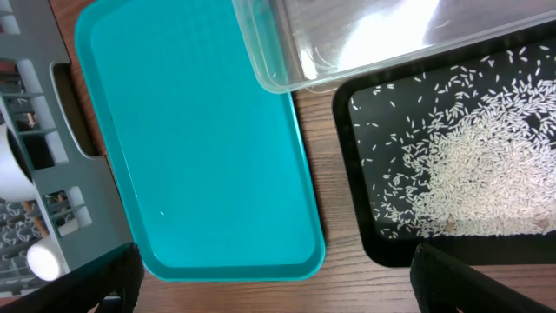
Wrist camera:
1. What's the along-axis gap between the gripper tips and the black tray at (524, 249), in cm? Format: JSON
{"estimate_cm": 12.6}
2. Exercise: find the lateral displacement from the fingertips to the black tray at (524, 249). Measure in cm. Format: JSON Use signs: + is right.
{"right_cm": 22.6}
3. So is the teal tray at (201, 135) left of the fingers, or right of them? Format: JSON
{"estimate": "left"}
